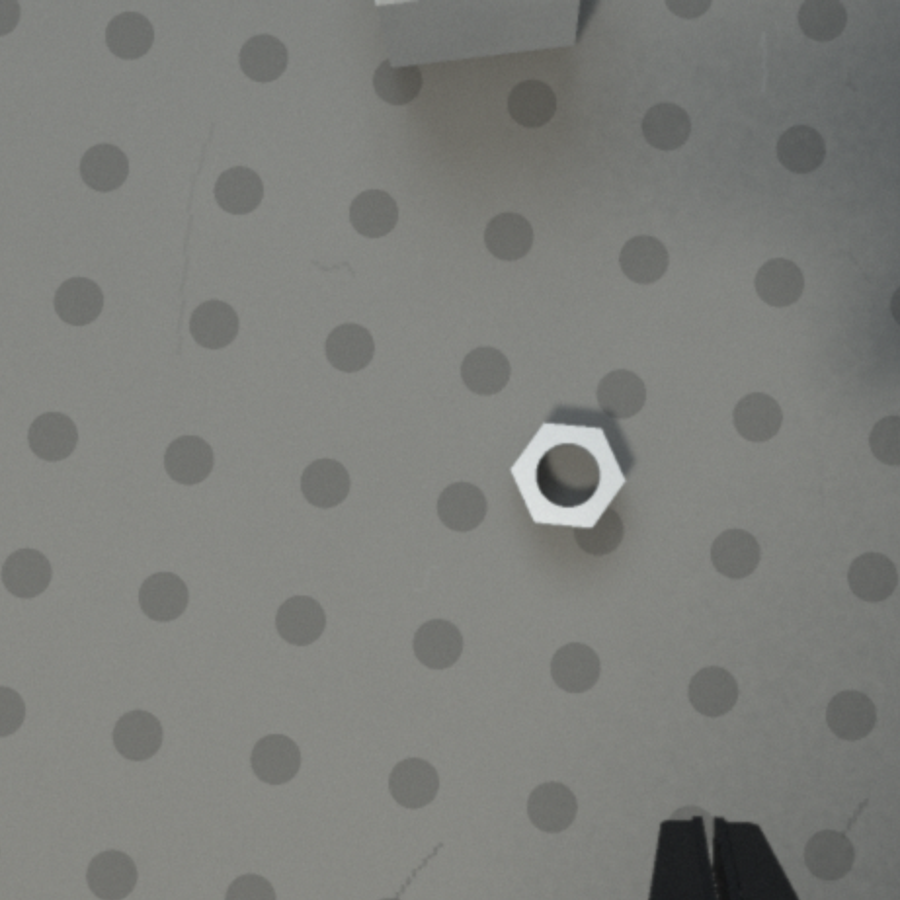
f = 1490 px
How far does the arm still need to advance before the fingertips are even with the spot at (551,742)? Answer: 118 millimeters ahead.
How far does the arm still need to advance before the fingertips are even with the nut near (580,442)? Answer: 121 millimeters ahead.
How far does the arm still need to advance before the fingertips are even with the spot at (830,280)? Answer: 138 millimeters ahead.
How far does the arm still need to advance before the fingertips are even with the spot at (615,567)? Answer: 125 millimeters ahead.
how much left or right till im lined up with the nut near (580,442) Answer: About 12 millimeters to the left, I think.
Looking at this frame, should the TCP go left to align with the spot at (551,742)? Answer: yes
